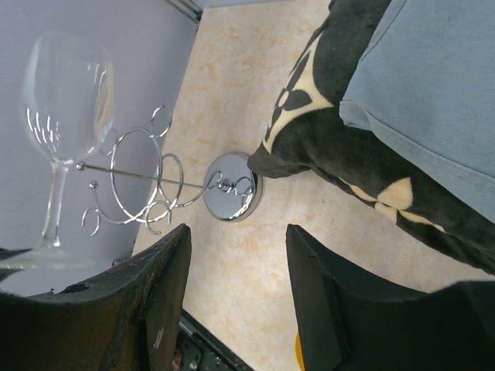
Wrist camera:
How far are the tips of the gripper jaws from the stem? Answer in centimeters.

around 17.2 centimetres

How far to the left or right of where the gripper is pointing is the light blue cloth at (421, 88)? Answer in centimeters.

14.1 centimetres right

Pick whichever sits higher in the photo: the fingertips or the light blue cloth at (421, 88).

the light blue cloth at (421, 88)

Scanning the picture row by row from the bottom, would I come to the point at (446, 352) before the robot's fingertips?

yes

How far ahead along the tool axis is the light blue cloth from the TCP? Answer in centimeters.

around 13.0 centimetres

